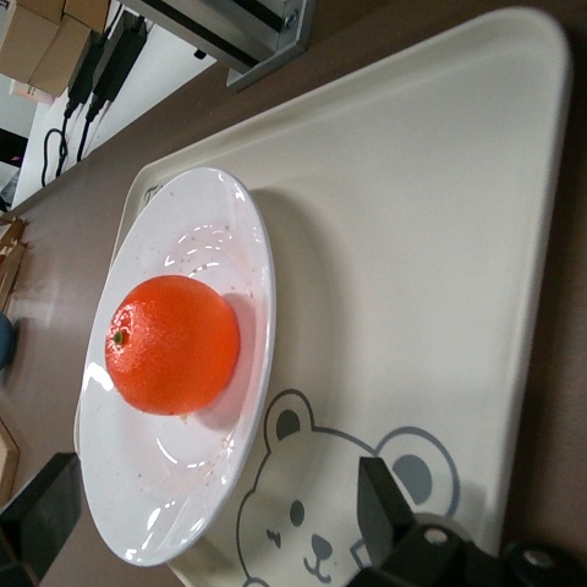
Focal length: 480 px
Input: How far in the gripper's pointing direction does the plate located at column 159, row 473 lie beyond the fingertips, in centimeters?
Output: 12.3cm
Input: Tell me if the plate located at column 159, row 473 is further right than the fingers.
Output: Nope
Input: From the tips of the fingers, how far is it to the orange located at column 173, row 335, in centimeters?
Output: 7.9cm
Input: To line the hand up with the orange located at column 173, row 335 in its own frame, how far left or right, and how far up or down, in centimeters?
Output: Left by 2.7cm, up by 3.3cm
